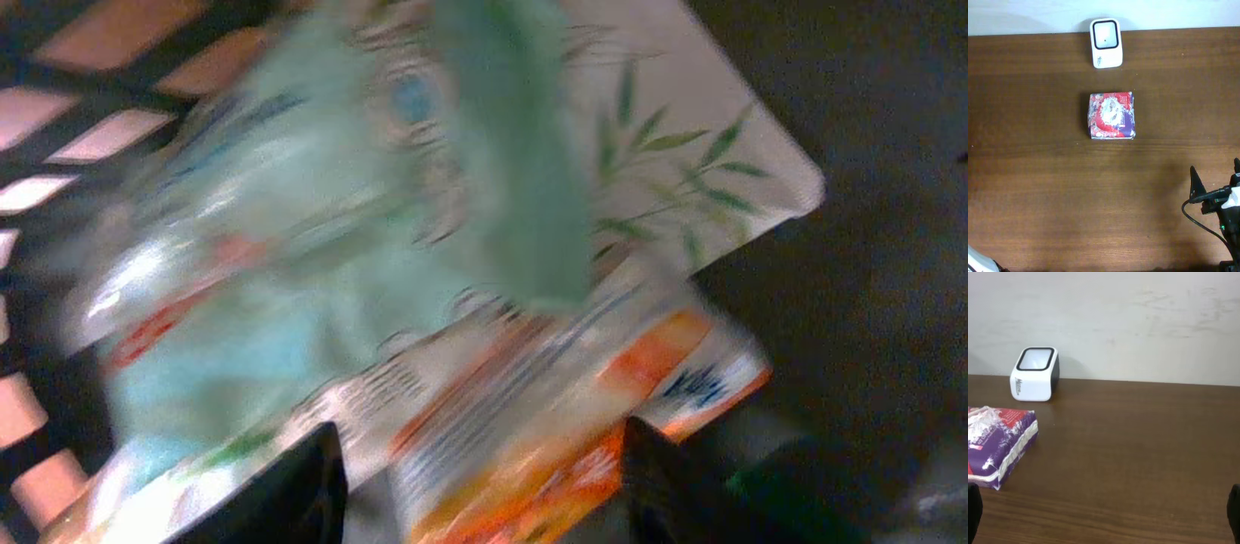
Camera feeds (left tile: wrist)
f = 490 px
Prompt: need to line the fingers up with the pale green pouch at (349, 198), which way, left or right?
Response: left

